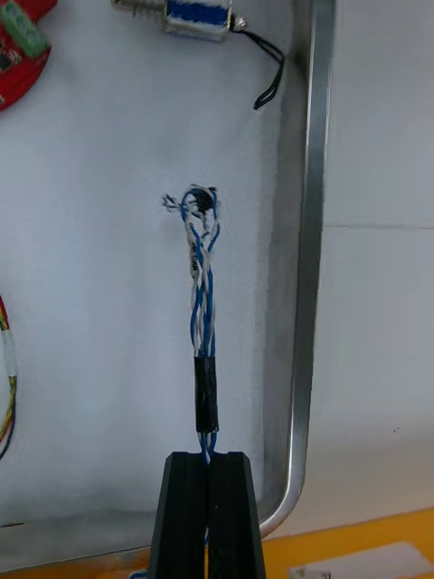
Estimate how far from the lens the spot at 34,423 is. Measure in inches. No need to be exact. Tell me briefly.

That's 7 inches.

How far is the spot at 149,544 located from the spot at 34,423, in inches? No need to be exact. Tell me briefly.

That's roughly 3 inches.

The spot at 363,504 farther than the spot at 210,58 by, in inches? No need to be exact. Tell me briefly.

It's 3 inches deeper.

